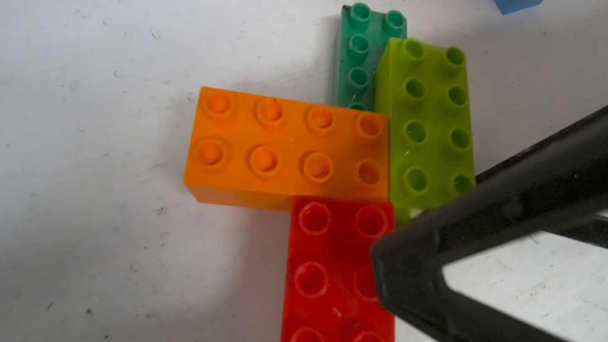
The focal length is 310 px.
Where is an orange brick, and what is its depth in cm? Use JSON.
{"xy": [284, 144], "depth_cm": 9.9}
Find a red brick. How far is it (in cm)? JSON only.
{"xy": [337, 307], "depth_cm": 8.6}
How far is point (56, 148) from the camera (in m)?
0.123
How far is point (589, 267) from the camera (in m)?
0.153
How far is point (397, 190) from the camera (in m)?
0.101
